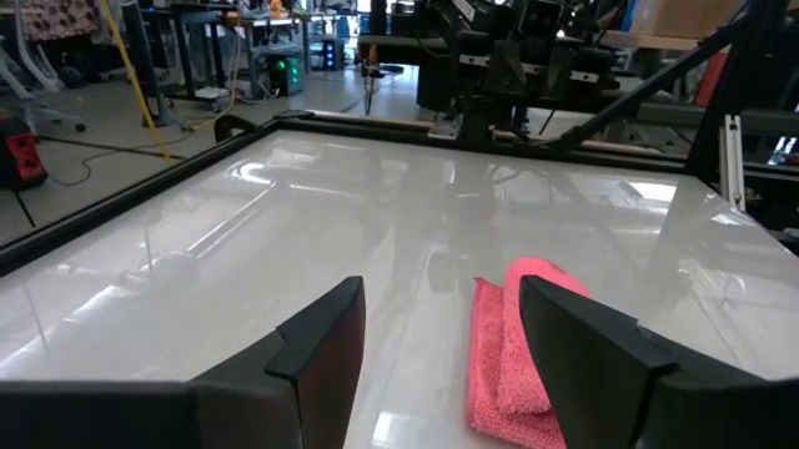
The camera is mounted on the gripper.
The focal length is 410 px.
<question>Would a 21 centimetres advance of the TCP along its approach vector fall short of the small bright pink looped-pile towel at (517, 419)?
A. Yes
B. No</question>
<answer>B</answer>
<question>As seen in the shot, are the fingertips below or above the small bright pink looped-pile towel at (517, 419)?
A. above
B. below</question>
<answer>A</answer>
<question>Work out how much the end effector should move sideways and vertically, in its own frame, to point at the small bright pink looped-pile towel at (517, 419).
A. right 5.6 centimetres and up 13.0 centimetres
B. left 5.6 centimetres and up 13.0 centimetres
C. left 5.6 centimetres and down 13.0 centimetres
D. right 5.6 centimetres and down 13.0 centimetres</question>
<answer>D</answer>
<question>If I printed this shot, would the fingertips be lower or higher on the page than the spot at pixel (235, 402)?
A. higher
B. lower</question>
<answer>A</answer>
